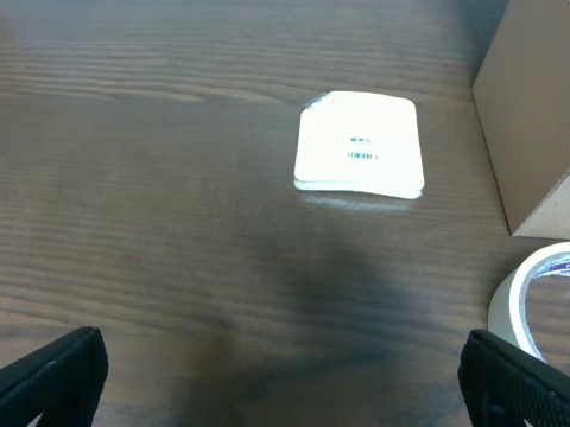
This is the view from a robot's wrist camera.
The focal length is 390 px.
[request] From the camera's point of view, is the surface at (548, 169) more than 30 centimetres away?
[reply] no
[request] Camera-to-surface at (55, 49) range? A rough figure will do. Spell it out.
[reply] thirty-four centimetres
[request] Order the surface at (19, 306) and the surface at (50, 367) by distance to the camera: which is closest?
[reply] the surface at (50, 367)
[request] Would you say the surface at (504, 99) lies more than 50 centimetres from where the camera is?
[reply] no
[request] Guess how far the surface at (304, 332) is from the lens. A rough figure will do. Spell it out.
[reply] twenty centimetres
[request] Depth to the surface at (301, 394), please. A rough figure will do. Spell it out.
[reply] eighteen centimetres
